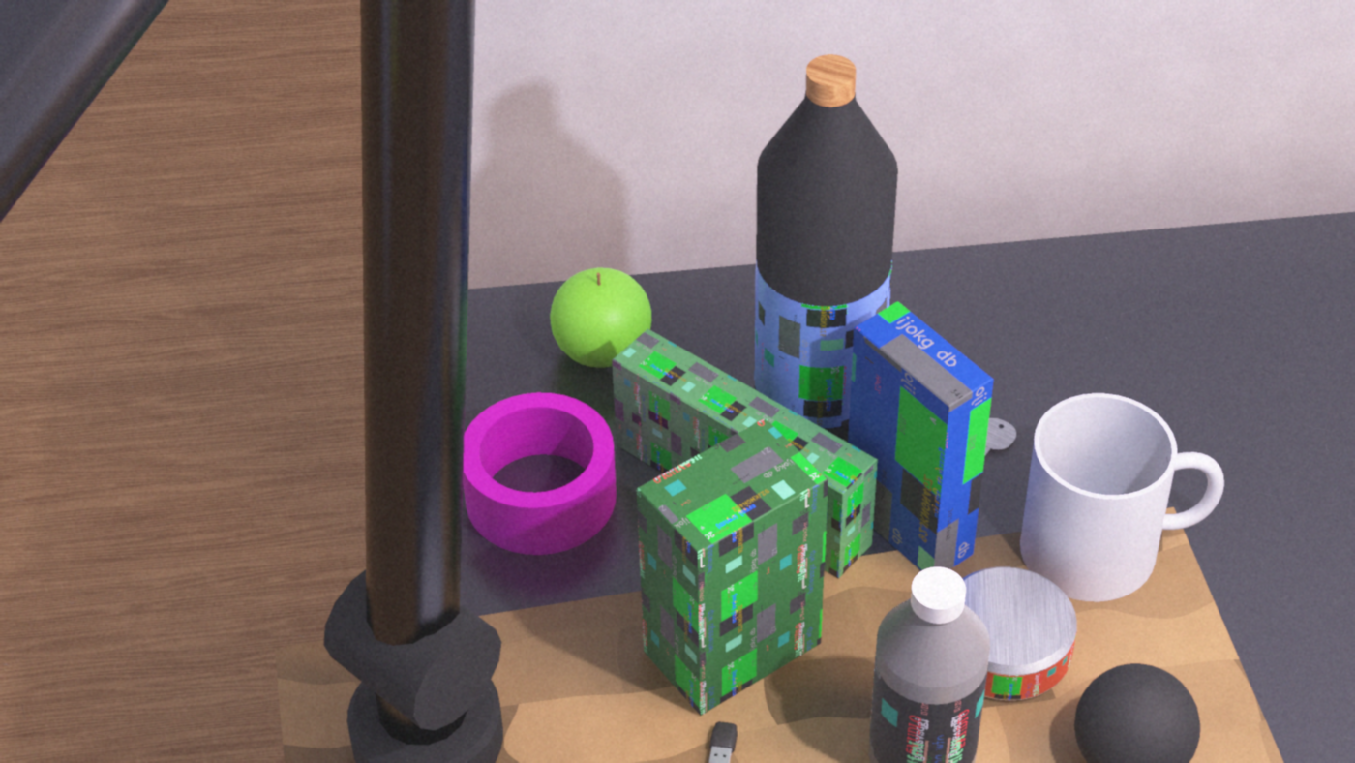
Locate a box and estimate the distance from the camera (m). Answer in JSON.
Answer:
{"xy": [732, 564], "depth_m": 1.394}

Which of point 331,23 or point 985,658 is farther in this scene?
point 331,23

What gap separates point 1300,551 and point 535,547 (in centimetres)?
50.3

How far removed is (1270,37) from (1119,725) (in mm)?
743

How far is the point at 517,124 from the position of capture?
1.90 m

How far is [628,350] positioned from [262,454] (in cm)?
98.8

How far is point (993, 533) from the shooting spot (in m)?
1.58

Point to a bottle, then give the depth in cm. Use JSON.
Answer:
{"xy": [929, 676], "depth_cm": 135.3}

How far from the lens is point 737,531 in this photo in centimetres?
137.6

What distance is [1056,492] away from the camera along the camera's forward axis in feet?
4.86

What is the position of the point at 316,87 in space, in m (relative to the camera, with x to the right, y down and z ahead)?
(-0.437, -0.356, 2.885)

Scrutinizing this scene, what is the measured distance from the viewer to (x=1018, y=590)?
1501 mm

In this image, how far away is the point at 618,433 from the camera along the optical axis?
5.331 feet

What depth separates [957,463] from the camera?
147.7cm

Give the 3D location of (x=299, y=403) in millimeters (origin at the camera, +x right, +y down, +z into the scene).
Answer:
(-402, 23, 2527)

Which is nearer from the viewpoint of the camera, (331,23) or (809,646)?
(809,646)

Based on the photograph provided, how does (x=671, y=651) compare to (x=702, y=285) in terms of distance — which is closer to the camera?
(x=671, y=651)

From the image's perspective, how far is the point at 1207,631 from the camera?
1.52 metres

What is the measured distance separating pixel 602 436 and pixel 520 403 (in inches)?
2.52
